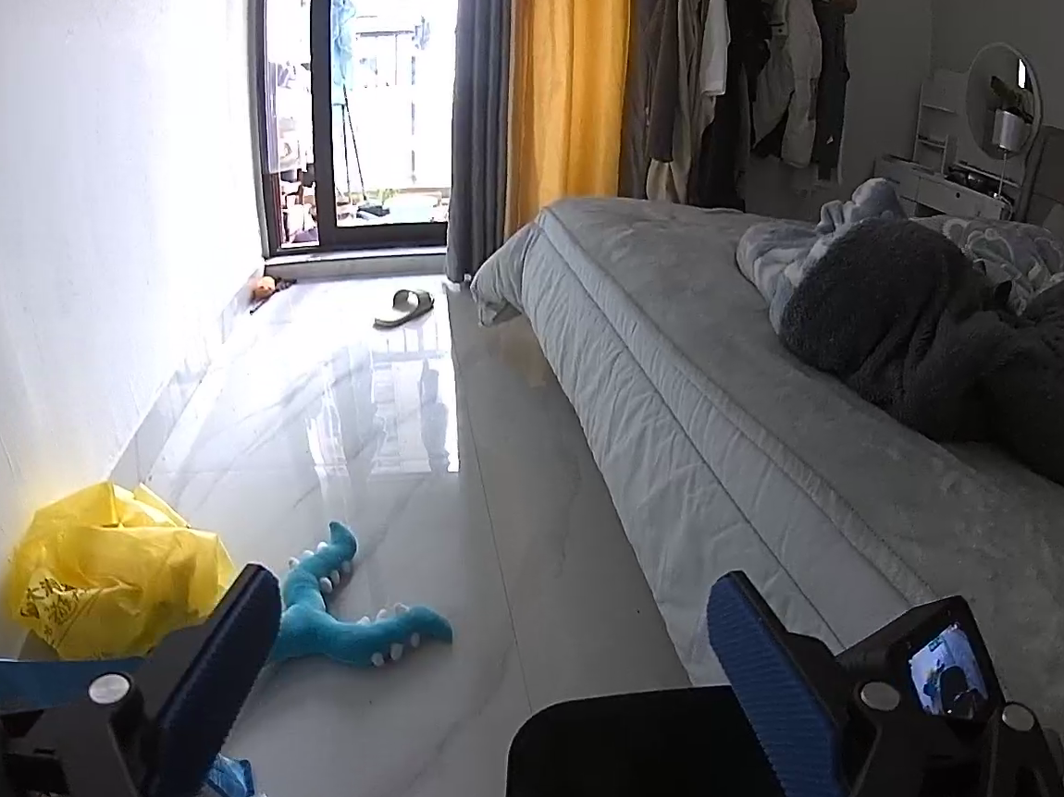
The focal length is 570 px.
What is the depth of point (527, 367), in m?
1.456
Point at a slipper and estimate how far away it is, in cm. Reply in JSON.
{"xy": [403, 309], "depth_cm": 175.2}
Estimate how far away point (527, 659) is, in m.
0.726
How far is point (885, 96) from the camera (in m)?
1.831
